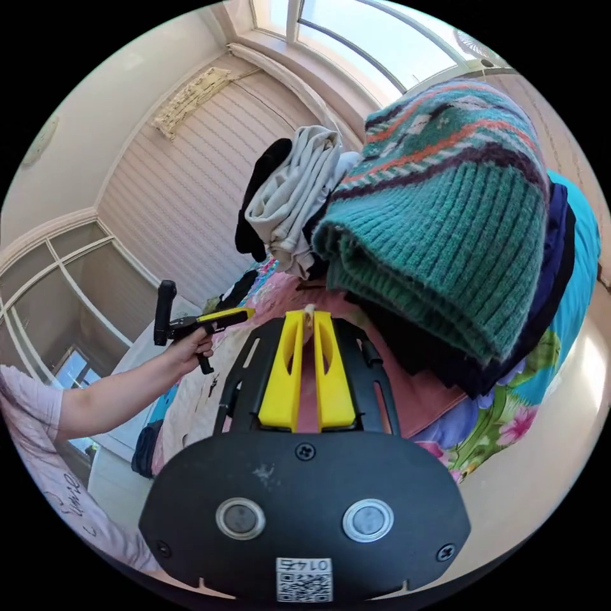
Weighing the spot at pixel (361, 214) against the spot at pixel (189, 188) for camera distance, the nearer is the spot at pixel (361, 214).
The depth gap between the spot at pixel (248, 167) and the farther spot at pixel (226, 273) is 2 feet.
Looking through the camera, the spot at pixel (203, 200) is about 5 feet away.
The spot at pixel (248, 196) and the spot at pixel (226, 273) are 7 feet apart.
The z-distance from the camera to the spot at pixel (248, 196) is 1 foot.
